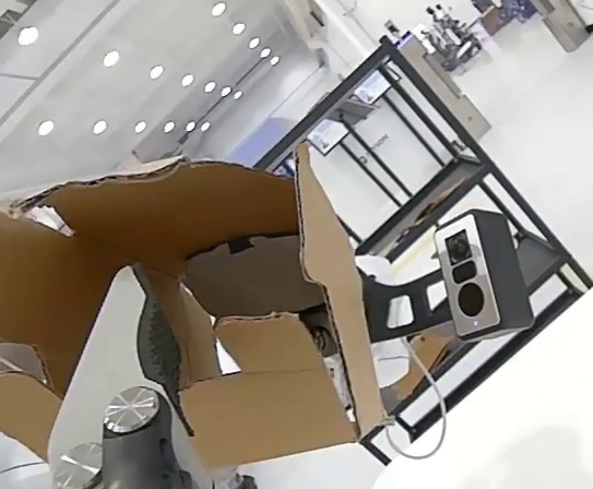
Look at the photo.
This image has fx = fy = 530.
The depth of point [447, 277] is 11 inches.
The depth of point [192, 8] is 230 inches.
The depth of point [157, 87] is 238 inches.
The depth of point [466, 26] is 200 inches.
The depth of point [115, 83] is 236 inches.
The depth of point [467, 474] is 19 inches.
